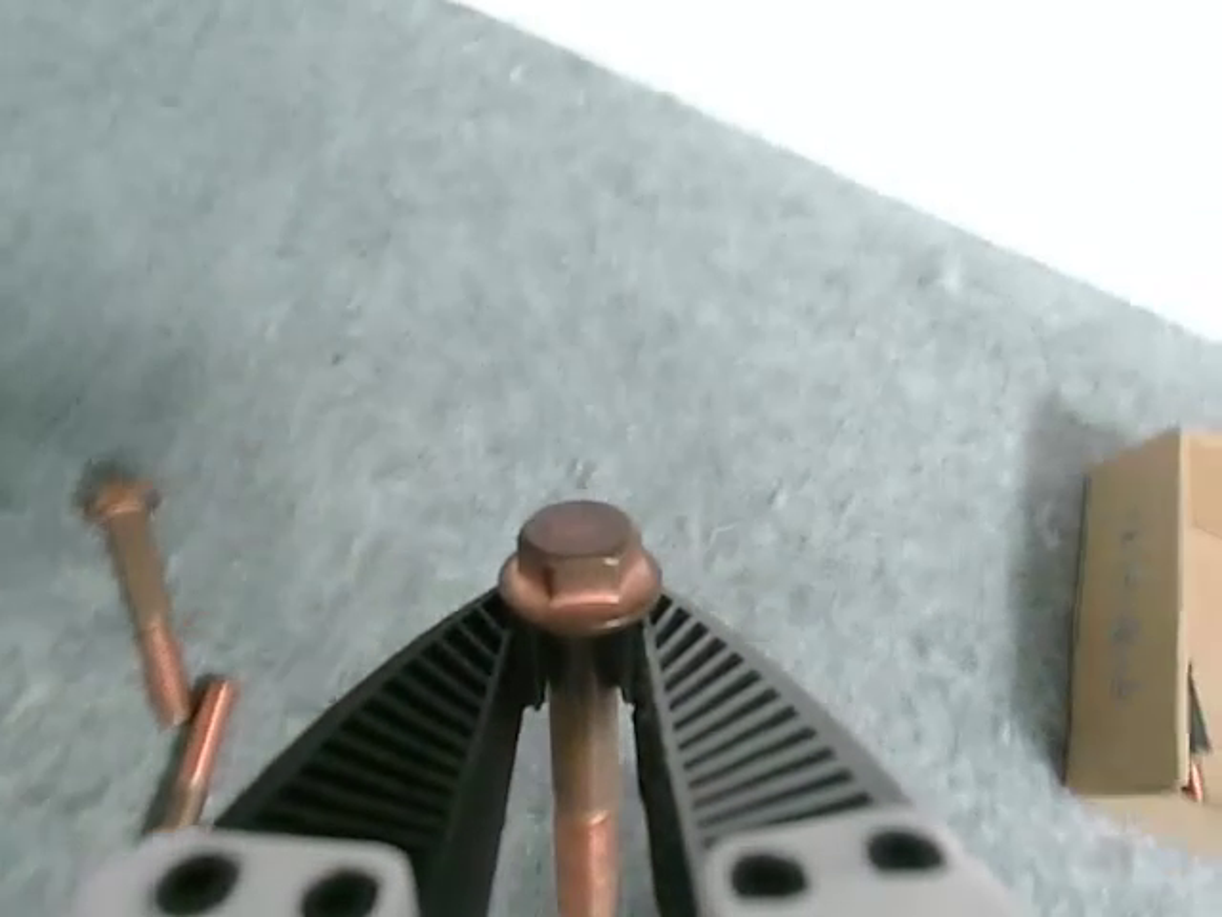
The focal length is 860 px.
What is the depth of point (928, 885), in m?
0.070
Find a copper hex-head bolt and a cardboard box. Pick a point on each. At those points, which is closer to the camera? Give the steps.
Copper hex-head bolt: at (577, 566), depth ≈ 11.1 cm
Cardboard box: at (1146, 633), depth ≈ 33.4 cm
Comparison: 11.1 < 33.4
Closer to the camera: copper hex-head bolt
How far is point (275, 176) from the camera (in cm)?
33.5
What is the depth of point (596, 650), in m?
0.113
